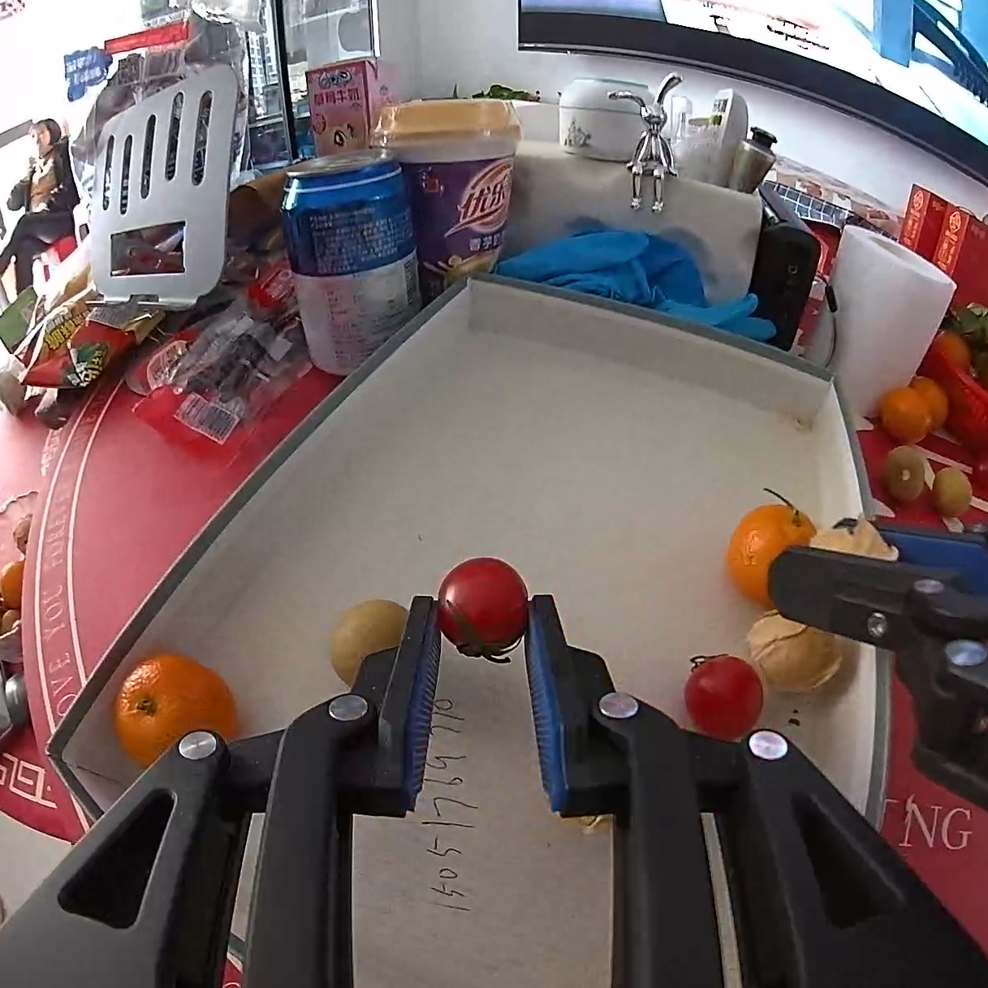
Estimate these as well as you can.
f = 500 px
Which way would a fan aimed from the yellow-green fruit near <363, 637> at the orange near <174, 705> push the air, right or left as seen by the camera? left
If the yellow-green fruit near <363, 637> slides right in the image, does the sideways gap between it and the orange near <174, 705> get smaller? no
